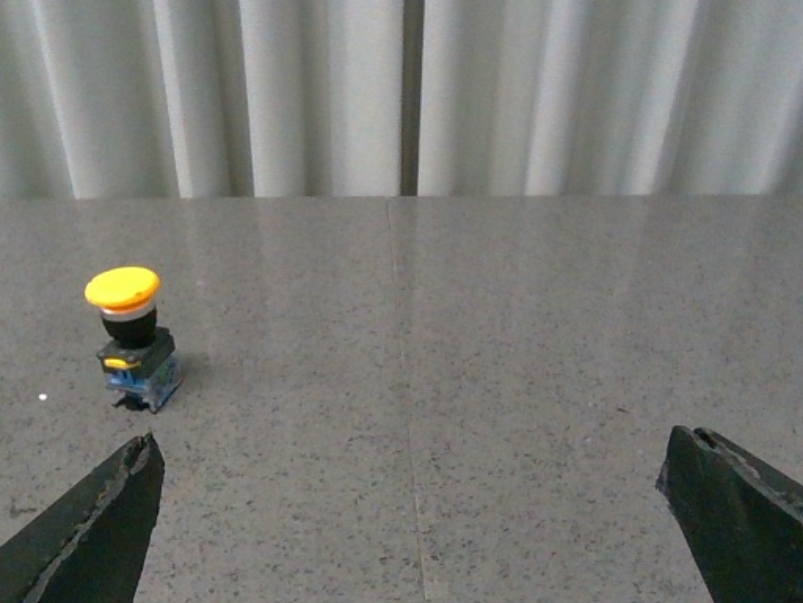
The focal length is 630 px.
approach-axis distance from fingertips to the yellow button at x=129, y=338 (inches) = 8.1
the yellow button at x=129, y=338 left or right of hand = left
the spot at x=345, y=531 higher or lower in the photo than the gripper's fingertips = lower
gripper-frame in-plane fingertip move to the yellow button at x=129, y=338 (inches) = left by 4.9 / down by 4.4
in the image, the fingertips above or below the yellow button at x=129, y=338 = below
